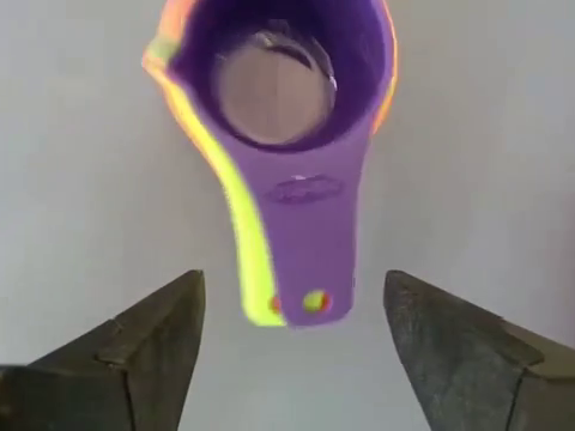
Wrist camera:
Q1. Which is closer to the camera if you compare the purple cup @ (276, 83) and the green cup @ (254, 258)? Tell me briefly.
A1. Looks like the green cup.

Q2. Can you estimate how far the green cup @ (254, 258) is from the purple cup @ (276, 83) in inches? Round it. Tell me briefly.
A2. Around 4 inches.

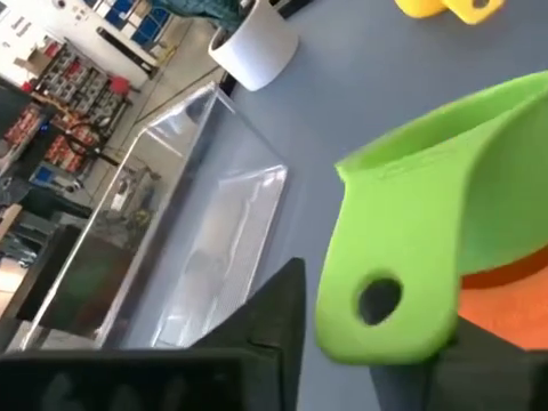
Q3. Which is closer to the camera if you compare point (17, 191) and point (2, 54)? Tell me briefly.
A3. Looks like point (17, 191).

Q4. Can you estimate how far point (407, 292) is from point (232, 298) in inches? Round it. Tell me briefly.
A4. Around 10 inches.

